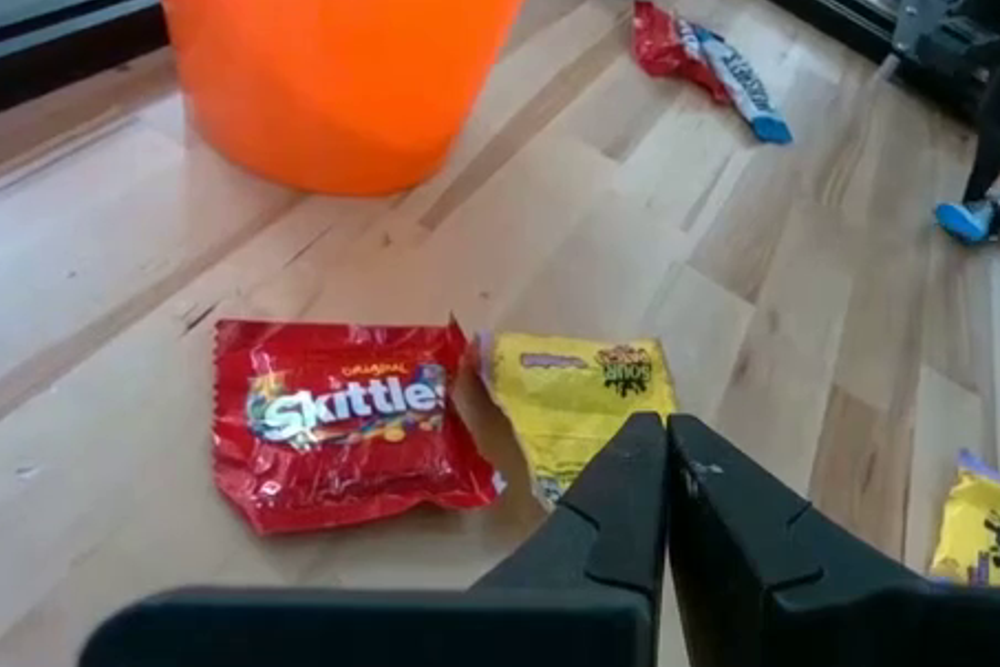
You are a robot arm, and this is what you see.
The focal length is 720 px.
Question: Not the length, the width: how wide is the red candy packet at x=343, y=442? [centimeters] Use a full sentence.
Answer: The real width of the red candy packet at x=343, y=442 is roughly 7 centimeters.

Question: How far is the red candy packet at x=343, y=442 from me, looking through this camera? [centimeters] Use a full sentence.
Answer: The red candy packet at x=343, y=442 has a depth from the camera of 21 centimeters.

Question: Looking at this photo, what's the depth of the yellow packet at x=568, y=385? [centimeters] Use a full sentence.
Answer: In this image, the depth of the yellow packet at x=568, y=385 is roughly 25 centimeters.

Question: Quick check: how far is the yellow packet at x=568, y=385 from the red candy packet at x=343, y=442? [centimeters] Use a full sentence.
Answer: Between the yellow packet at x=568, y=385 and the red candy packet at x=343, y=442, the distance is 8 centimeters.

